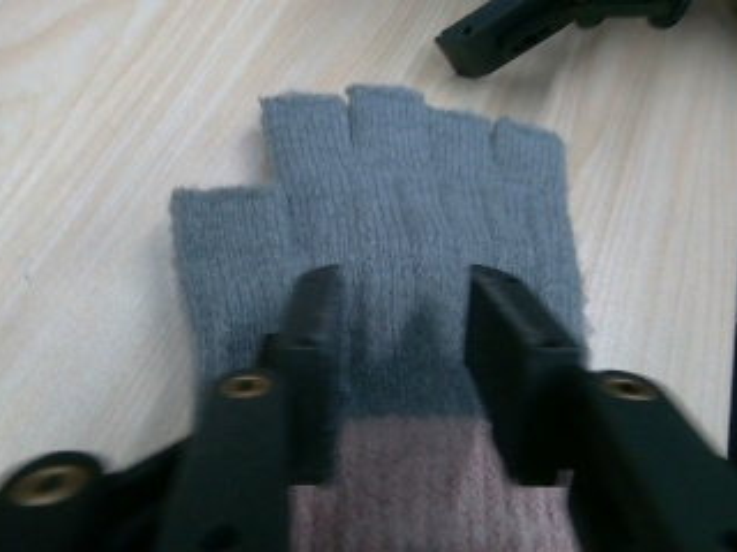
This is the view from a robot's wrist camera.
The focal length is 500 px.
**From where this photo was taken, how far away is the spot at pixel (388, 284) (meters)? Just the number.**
0.122

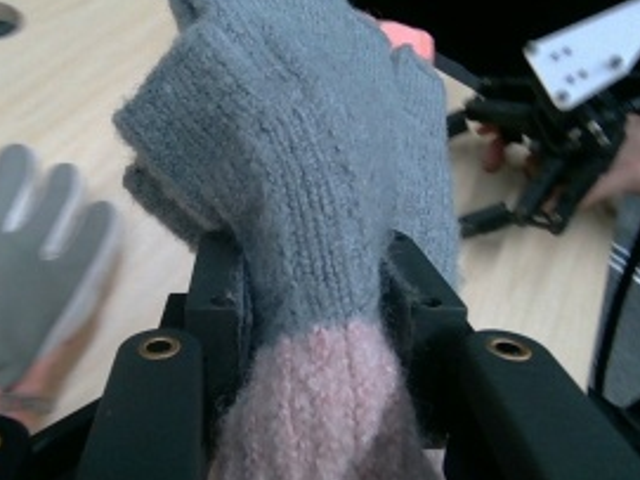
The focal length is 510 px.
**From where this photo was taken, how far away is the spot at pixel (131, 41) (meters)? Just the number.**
0.407

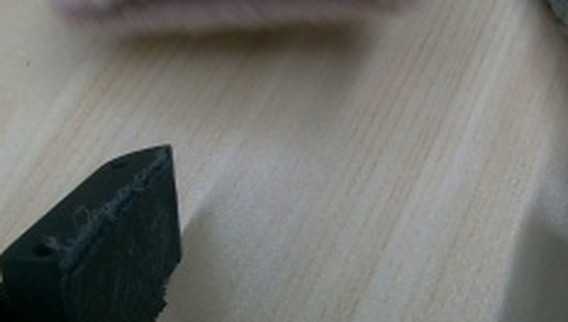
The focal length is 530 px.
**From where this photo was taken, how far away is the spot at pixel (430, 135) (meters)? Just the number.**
0.112

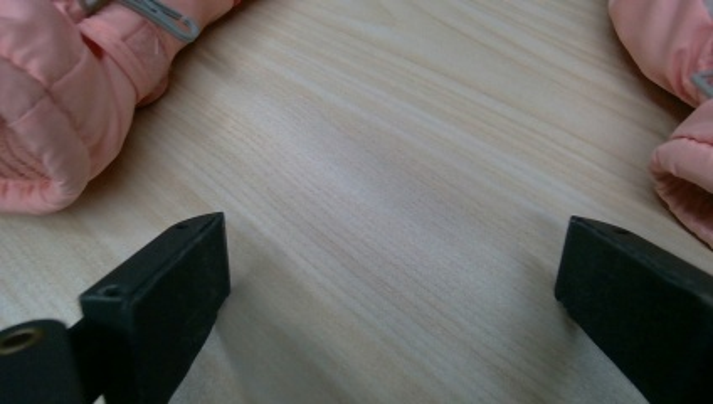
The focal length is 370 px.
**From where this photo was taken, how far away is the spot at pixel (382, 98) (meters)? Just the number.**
0.131

